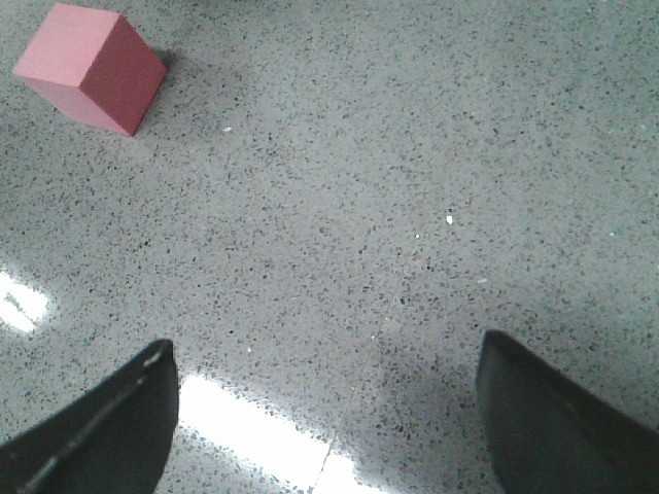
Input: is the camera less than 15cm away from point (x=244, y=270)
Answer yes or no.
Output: no
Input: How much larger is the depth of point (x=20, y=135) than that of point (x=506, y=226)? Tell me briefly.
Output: The additional distance from the camera to point (x=20, y=135), beyond point (x=506, y=226), is 11.1cm.
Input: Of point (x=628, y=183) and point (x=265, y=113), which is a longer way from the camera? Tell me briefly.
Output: Given point (x=628, y=183) and point (x=265, y=113), the farther one from the lens is point (x=265, y=113).
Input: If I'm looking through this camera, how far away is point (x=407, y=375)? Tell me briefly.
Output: In this image, the depth of point (x=407, y=375) is roughly 27.2cm.
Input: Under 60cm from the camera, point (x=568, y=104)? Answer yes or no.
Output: yes
